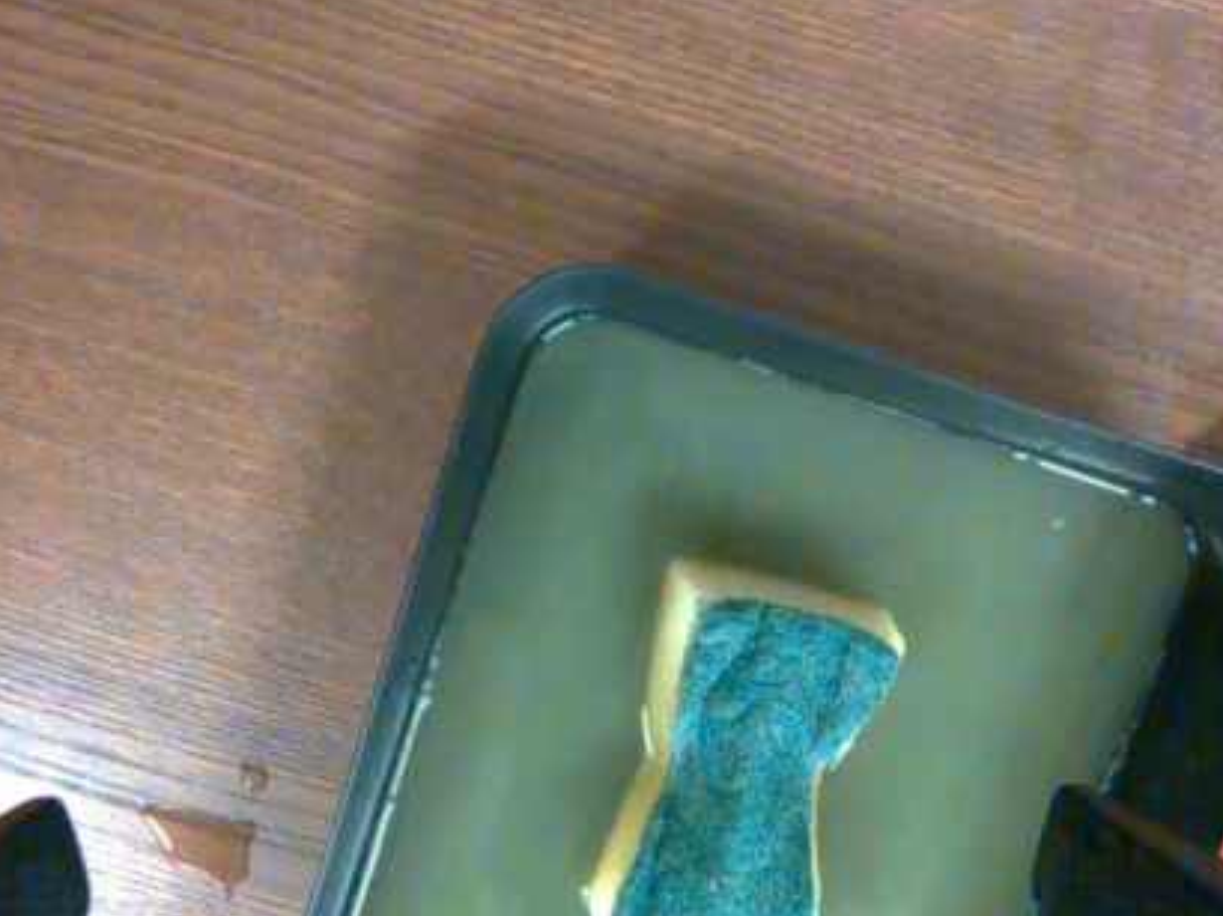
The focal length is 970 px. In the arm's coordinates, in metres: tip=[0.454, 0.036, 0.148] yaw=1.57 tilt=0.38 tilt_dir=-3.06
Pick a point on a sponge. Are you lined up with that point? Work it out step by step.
Sponge: pixel (780, 651)
Going straight down, the gripper lands at: (581, 590)
Offset right in the picture ≈ 0.045 m
Offset up in the picture ≈ -0.008 m
Picture right, in the arm's axes = (cos(yaw), sin(yaw)) = (cos(1.57), sin(1.57)) = (0.001, 1.000)
Picture up, in the arm's axes = (-sin(yaw), cos(yaw)) = (-1.000, 0.001)
Move = offset right × picture right + offset up × picture up = 0.045 × (0.001, 1.000) + (-0.008) × (-1.000, 0.001) = (0.008, 0.045) m
New position = tip + move = (0.454, 0.036) + (0.008, 0.045) = (0.462, 0.081) m
Length of the move = √(0.008² + 0.045²) = 0.046 m
Lined up (within 0.02 m)? 0.046 ≥ 0.02, so no
